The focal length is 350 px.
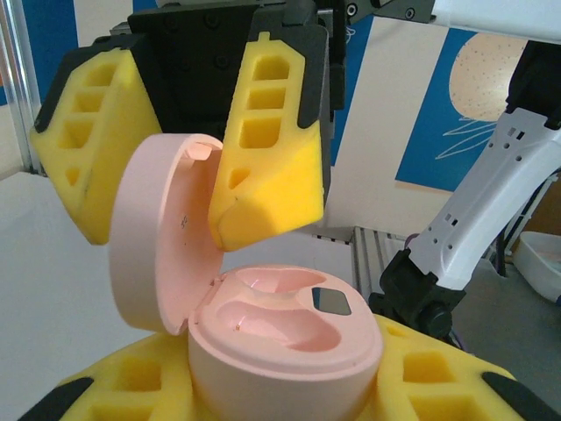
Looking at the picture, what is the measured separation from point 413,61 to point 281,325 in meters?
0.628

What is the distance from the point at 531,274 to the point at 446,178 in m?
0.242

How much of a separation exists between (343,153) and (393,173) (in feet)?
0.354

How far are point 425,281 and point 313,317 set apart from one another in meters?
0.353

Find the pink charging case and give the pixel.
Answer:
(289, 351)

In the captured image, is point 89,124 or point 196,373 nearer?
point 196,373

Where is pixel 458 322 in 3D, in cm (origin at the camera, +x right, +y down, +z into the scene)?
(28.6, 18.1, 55.0)

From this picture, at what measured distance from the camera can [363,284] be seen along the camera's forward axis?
0.587 metres

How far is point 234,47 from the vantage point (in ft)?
0.421

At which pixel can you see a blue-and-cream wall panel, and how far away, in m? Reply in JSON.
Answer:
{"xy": [438, 87], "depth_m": 0.601}

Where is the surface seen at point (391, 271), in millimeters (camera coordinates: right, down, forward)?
(137, 76, 426)

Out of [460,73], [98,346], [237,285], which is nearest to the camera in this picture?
[237,285]

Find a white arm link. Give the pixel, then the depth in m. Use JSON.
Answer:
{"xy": [491, 193], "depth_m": 0.344}

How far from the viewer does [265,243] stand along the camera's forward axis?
647 mm

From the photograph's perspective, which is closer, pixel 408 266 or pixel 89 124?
pixel 89 124

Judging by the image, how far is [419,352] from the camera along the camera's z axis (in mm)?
68

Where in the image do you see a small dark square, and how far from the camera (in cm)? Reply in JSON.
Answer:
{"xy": [331, 301], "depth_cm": 7.7}

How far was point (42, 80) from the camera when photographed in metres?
0.691

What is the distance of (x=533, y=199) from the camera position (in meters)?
0.672

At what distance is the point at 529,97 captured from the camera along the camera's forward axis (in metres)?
0.328

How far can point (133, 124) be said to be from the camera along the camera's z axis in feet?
0.373

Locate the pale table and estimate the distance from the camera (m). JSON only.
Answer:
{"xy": [44, 289], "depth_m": 0.466}
